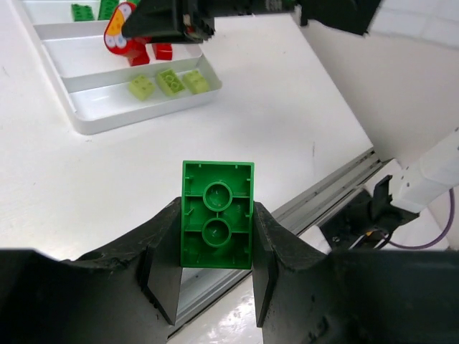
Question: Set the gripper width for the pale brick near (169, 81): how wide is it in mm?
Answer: Around 37 mm.

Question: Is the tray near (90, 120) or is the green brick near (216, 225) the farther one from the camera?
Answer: The tray.

